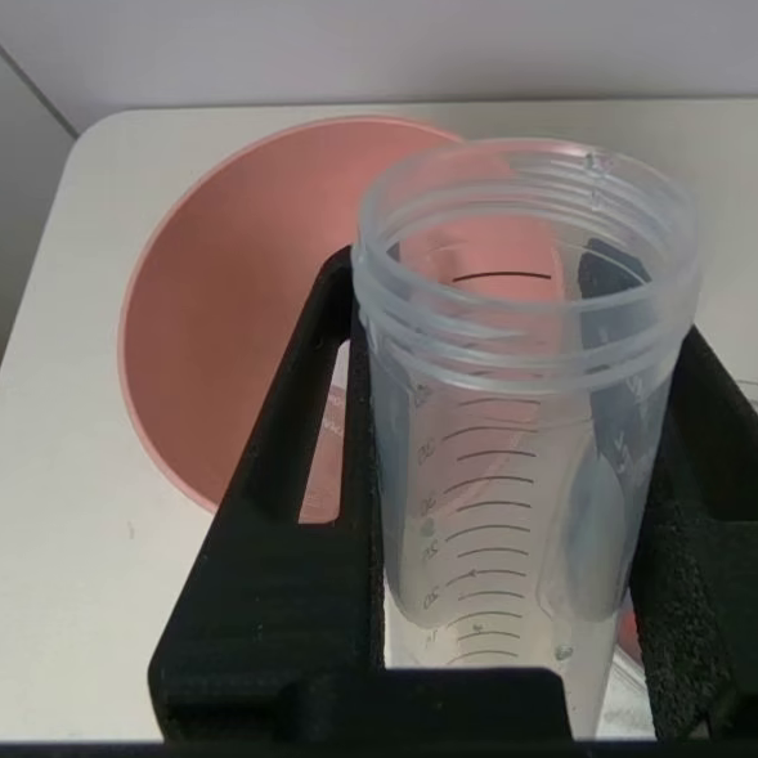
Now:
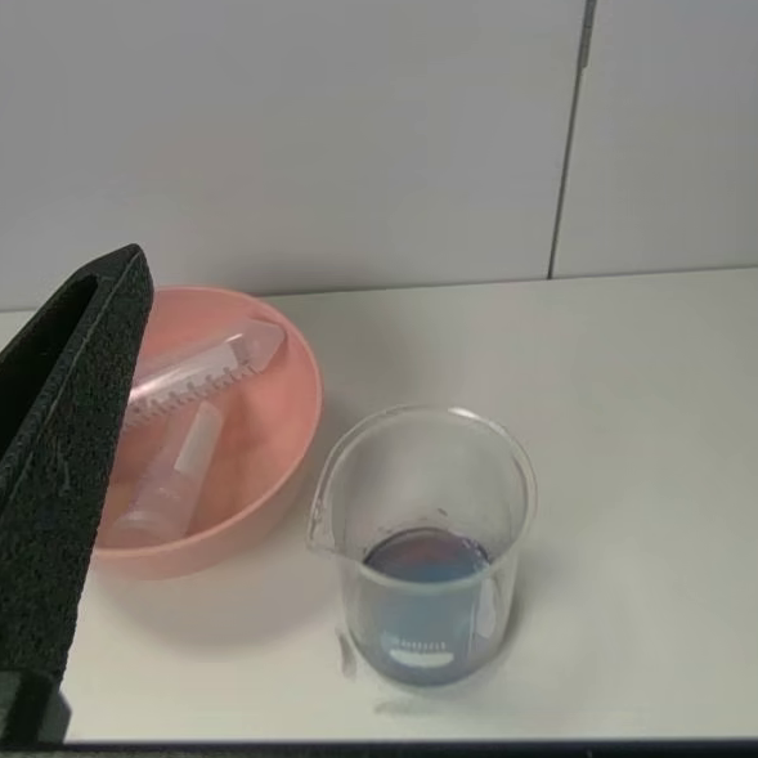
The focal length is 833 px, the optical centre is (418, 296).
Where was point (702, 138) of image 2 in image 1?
out of view
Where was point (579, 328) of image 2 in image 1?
out of view
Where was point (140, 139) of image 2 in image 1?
out of view
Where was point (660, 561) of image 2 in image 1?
out of view
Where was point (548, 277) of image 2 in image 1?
out of view
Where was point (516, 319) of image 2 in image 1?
out of view
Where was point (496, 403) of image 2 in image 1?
out of view
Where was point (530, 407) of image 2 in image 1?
out of view
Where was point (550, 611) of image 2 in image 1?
out of view
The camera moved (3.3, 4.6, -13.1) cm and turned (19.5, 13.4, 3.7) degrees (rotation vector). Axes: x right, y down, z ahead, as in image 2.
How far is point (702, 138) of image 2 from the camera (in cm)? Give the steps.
Same point in image 1: out of view, so can't triangulate
Estimated depth ≈ 46.3 cm
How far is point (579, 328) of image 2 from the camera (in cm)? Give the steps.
Same point in image 1: out of view, so can't triangulate
Estimated depth ≈ 51.2 cm
